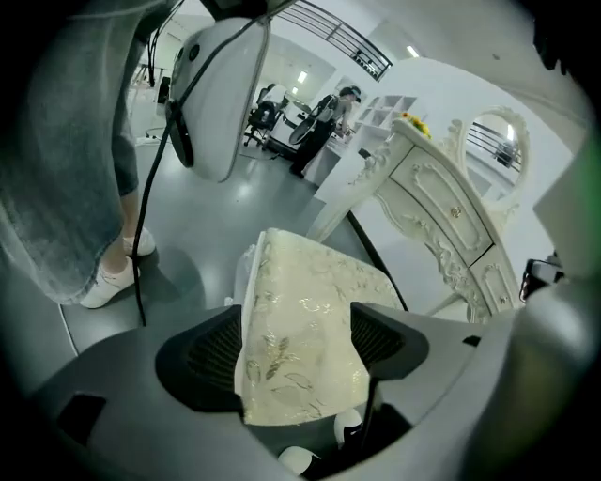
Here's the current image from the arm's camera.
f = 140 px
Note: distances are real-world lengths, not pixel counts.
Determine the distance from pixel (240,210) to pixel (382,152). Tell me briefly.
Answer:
It comes to 791 mm.
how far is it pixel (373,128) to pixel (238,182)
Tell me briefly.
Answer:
Approximately 1941 mm.
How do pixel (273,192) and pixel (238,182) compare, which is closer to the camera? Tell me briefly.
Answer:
Going with pixel (238,182).
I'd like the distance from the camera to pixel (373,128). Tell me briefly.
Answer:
Estimated at 1569 mm.
